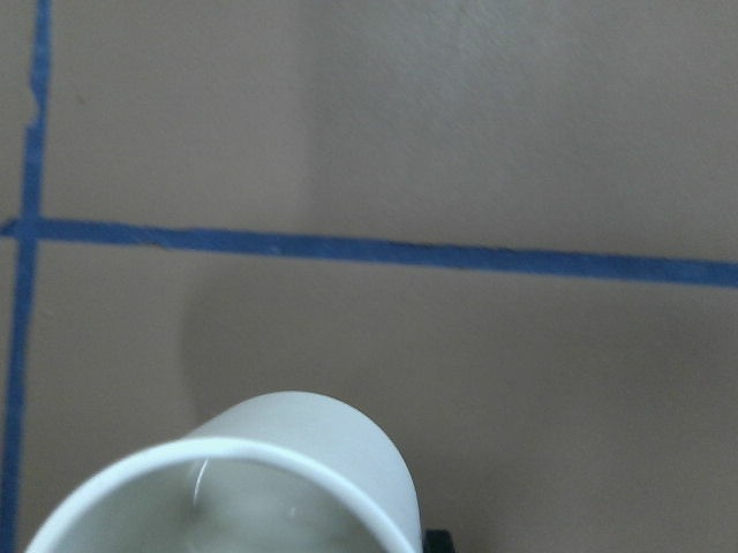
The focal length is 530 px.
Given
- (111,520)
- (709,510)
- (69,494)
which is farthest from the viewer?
(69,494)

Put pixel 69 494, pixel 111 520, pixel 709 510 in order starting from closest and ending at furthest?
pixel 111 520
pixel 709 510
pixel 69 494

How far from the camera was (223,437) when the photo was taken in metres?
0.14

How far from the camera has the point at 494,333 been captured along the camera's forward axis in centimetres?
21.9

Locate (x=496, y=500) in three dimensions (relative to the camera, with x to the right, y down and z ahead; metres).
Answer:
(0.051, 0.092, 0.217)

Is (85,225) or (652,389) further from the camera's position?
(85,225)

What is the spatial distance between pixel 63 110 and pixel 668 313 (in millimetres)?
272

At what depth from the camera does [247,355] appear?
227 mm

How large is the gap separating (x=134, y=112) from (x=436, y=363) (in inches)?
6.71

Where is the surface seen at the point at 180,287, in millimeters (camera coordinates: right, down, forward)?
(-82, 5, 231)

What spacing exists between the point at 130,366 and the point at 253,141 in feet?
0.37

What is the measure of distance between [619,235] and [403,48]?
118 millimetres

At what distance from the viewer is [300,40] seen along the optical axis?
0.749ft

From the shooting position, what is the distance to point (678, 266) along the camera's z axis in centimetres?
21.3

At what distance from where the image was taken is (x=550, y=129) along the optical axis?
0.22 metres

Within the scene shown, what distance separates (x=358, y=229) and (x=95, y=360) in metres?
0.13

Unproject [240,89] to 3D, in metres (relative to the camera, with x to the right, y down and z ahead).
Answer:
(-0.056, -0.080, 0.230)

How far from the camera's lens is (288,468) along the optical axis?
130 mm

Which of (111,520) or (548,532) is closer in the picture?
(111,520)

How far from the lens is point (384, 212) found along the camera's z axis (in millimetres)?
224

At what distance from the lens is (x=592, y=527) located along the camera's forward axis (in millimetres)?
214

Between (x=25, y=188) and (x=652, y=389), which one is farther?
(x=25, y=188)

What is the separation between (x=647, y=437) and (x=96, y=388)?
232mm
